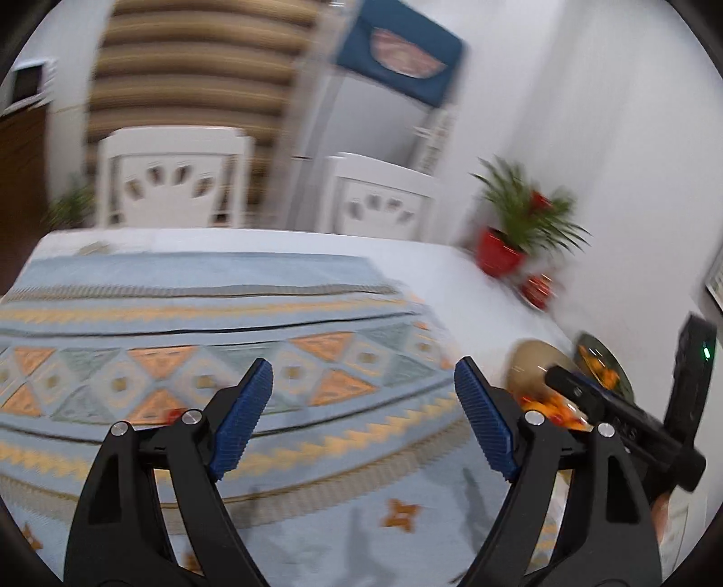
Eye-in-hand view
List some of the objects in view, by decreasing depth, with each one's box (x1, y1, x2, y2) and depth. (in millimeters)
1. red flower pot: [477, 228, 526, 278]; 722 mm
2. white wooden chair: [316, 153, 439, 241]; 696 mm
3. small red object: [520, 274, 552, 310]; 676 mm
4. green potted plant: [473, 158, 588, 278]; 645 mm
5. small red object: [530, 191, 552, 213]; 639 mm
6. white wooden chair: [96, 126, 254, 228]; 457 mm
7. beige bowl: [505, 340, 577, 402]; 430 mm

